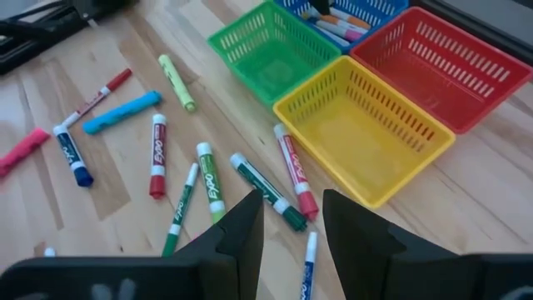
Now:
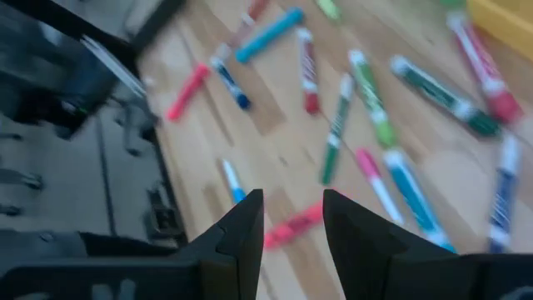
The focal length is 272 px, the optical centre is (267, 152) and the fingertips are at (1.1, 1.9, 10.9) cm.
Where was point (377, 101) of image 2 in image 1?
[216, 191]
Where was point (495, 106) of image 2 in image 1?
[304, 206]
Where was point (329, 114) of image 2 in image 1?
[174, 201]
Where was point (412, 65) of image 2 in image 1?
[246, 161]
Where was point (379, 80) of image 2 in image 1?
[220, 171]
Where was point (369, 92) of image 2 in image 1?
[209, 182]
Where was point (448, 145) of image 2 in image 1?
[272, 237]
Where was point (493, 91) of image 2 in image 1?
[303, 193]
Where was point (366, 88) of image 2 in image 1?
[207, 178]
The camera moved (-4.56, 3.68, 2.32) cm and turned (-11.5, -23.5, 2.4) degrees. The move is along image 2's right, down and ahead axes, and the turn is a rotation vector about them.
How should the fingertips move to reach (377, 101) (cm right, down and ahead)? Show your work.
Match in image 1: (216, 191)
Lens distortion: small
Without the rotation = (216, 191) rotated by (11.5, 23.5, -2.4) degrees = (330, 135)
Disparity in x = 330 - 377 = -47 px
Pixels from centre = 330 - 267 = 63 px
Depth = (focal length · move right - pixels from centre · move ahead) / disparity = (272 · (-4.56) - 63 · 2.32) / (-47) = (-1240.32 - 146.16) / (-47) = -1386.48 / (-47) = 29.5 cm
Right of the camera = (x - centre x) · depth / focal length = (377 - 267) · 29.5 / 272 = 11.9 cm
Down from the camera = (y - centre y) · depth / focal length = (101 - 152) · 29.5 / 272 = -5.5 cm
From the fingertips = (right, down, depth) - fingertips = (11.9, -5.5, 29.5) - (1.1, 1.9, 10.9) = (10.8, -7.4, 18.6) cm
Is that point where the fingertips would close? no
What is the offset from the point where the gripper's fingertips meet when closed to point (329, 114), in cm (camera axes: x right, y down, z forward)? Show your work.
Match in image 1: (174, 201)
Lens distortion: small
Without the rotation = (174, 201) rotated by (11.5, 23.5, -2.4) degrees = (291, 145)
Disparity in x = 291 - 329 = -38 px
Pixels from centre = 291 - 267 = 24 px
Depth = (focal length · move right - pixels from centre · move ahead) / disparity = (272 · (-4.56) - 24 · 2.32) / (-38) = (-1240.32 - 55.68) / (-38) = -1296 / (-38) = 34.1 cm
Right of the camera = (x - centre x) · depth / focal length = (329 - 267) · 34.1 / 272 = 7.8 cm
Down from the camera = (y - centre y) · depth / focal length = (114 - 152) · 34.1 / 272 = -4.8 cm
From the fingertips = (right, down, depth) - fingertips = (7.8, -4.8, 34.1) - (1.1, 1.9, 10.9) = (6.7, -6.7, 23.2) cm
Is that point where the fingertips would close? no
